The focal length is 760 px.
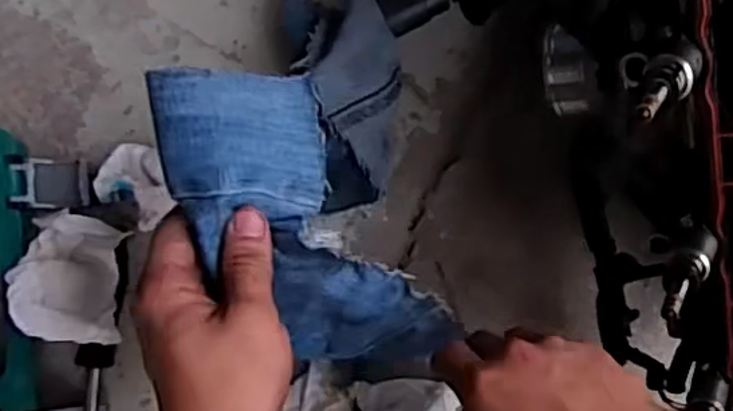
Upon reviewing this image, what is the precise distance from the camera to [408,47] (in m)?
0.553

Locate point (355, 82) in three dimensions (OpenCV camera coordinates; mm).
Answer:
(-2, -75, 507)

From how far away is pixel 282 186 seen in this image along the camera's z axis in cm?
38.8

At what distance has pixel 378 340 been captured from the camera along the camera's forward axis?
455 millimetres

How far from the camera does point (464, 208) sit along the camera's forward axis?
544 millimetres

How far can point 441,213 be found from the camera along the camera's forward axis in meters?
0.541

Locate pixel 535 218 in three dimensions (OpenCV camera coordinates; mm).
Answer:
(123, 10, 541)

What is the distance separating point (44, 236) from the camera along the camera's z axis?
1.781 feet

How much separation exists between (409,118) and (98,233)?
216mm

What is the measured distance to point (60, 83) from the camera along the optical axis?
0.588 m

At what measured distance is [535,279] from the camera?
53.7 centimetres

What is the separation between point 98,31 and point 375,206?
0.728 ft

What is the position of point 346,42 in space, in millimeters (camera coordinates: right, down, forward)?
(-7, -97, 501)

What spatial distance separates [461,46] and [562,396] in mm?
300

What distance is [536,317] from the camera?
533 millimetres
